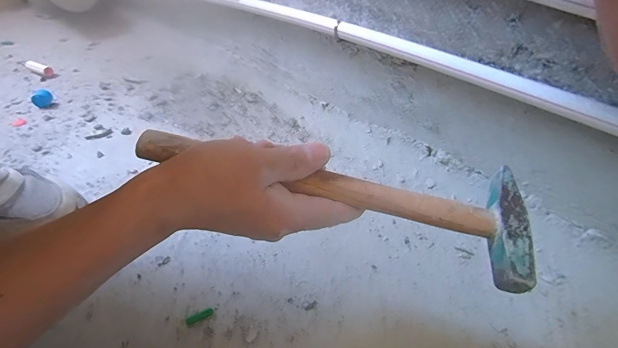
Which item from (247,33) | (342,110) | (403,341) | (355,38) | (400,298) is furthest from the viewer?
(247,33)

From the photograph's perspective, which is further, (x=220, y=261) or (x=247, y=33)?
(x=247, y=33)

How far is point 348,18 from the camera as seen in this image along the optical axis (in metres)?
0.452

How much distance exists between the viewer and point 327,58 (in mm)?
518

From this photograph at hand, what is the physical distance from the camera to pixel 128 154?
0.532 m

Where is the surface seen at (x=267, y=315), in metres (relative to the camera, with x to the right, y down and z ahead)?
(-0.042, 0.142, 0.348)

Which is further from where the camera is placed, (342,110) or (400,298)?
(342,110)

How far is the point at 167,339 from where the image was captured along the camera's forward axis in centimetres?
32.6

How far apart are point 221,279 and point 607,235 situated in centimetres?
40.4

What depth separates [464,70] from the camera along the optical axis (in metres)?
0.363

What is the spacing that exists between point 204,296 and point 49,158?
1.177ft

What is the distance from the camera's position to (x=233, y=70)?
0.689 m

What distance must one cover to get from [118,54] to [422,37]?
73.1 centimetres

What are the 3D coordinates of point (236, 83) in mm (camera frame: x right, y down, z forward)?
(-141, -175, 674)

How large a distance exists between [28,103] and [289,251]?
592mm

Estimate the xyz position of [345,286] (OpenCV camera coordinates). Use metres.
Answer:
(0.039, 0.121, 0.372)

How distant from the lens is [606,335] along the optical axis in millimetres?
330

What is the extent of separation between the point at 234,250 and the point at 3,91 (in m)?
0.623

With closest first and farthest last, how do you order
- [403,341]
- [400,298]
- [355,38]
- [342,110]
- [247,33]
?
1. [403,341]
2. [400,298]
3. [355,38]
4. [342,110]
5. [247,33]

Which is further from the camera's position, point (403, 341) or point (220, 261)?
point (220, 261)

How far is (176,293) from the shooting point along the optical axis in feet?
1.191

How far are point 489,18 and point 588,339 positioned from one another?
321mm

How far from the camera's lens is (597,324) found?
337 millimetres
